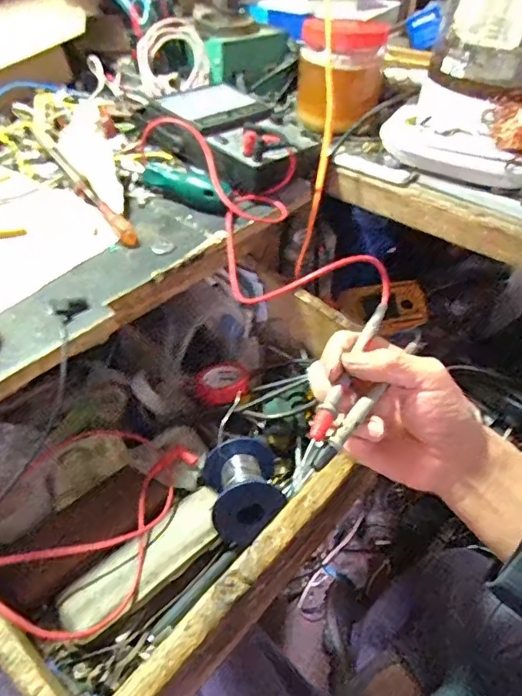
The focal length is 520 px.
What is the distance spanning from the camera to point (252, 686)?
491 mm

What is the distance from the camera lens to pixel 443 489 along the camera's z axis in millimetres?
368

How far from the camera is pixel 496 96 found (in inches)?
19.23

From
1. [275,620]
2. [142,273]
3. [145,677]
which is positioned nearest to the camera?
[145,677]

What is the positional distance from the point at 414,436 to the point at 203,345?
269 millimetres

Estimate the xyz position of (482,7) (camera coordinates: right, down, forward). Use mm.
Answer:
(271, -417, 634)

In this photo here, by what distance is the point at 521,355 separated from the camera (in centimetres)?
82.0

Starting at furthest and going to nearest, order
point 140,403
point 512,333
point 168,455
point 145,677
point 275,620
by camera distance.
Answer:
1. point 275,620
2. point 512,333
3. point 140,403
4. point 168,455
5. point 145,677

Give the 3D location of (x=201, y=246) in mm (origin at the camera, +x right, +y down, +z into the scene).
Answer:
(-53, -90, 460)

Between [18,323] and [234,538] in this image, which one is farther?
[234,538]

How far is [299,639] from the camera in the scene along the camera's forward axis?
981 millimetres

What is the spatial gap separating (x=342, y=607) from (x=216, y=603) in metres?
0.678

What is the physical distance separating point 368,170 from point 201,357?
0.266 metres

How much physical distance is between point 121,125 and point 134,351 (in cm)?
25.7

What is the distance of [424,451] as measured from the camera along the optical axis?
14.30 inches

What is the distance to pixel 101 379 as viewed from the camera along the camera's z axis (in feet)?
1.709

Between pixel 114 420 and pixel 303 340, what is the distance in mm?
217

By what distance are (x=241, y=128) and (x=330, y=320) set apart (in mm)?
215

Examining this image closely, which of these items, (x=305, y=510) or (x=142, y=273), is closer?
(x=305, y=510)

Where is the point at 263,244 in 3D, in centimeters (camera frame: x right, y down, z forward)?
(0.3, -12.1, 60.7)

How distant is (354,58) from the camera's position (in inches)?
21.59

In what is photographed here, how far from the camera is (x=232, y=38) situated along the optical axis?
0.625m

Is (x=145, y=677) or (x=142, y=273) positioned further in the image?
(x=142, y=273)
